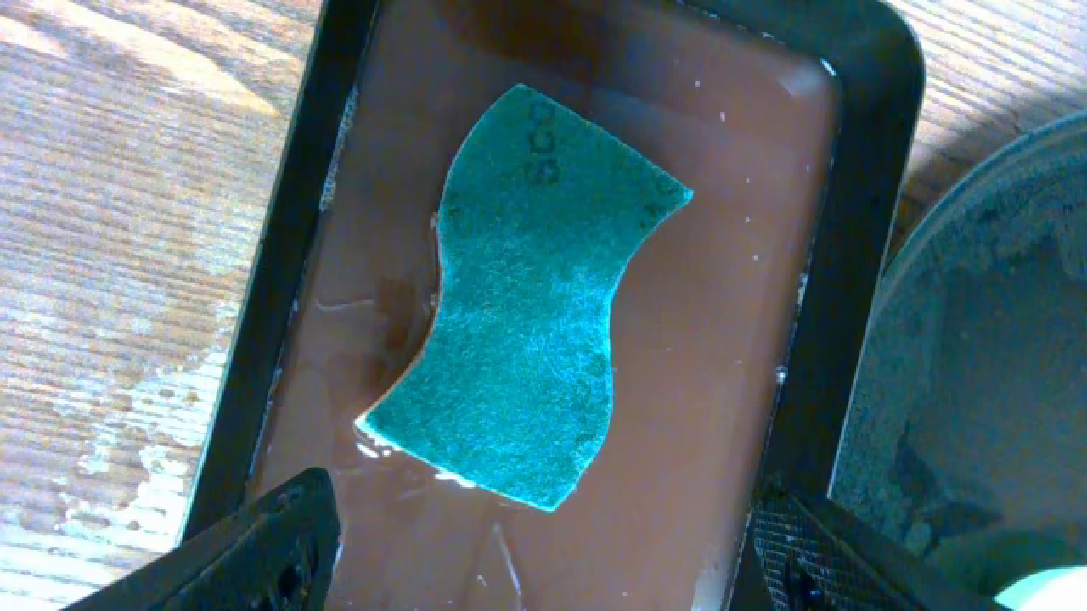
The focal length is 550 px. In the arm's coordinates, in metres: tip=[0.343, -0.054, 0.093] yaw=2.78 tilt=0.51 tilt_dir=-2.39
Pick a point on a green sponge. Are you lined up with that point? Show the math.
Green sponge: at (556, 197)
Spot straight below the gripper: (486, 418)
Error right in the image ≈ 0.020 m
Error up in the image ≈ 0.066 m
Image right, in the arm's axes = (cos(yaw), sin(yaw)) = (cos(2.78), sin(2.78)) = (-0.935, 0.354)
Image up, in the arm's axes = (-sin(yaw), cos(yaw)) = (-0.354, -0.935)
Move = error right × image right + error up × image up = 0.020 × (-0.935, 0.354) + 0.066 × (-0.354, -0.935) = (-0.042, -0.055) m
New position = tip + move = (0.343, -0.054) + (-0.042, -0.055) = (0.301, -0.109) m
Length of the move = √((-0.042)² + (-0.055)²) = 0.069 m
Lined up (within 0.02 m)? 0.069 ≥ 0.02, so no
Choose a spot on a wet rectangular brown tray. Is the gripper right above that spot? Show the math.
Wet rectangular brown tray: at (760, 92)
Spot straight below the gripper: (486, 418)
Error right in the image ≈ 0.104 m
Error up in the image ≈ 0.114 m
Image right, in the arm's axes = (cos(yaw), sin(yaw)) = (cos(2.78), sin(2.78)) = (-0.935, 0.354)
Image up, in the arm's axes = (-sin(yaw), cos(yaw)) = (-0.354, -0.935)
Move = error right × image right + error up × image up = 0.104 × (-0.935, 0.354) + 0.114 × (-0.354, -0.935) = (-0.138, -0.070) m
New position = tip + move = (0.343, -0.054) + (-0.138, -0.070) = (0.205, -0.124) m
Length of the move = √((-0.138)² + (-0.070)²) = 0.155 m
Lined up (within 0.02 m)? 0.155 ≥ 0.02, so no
